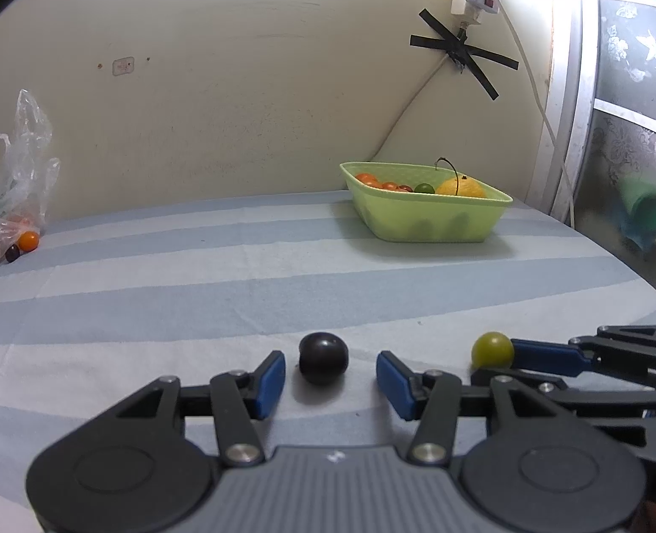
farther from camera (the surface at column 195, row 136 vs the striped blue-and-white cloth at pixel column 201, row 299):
the surface at column 195, row 136
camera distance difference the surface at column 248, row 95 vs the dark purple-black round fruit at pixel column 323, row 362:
9 in
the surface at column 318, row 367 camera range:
6 in
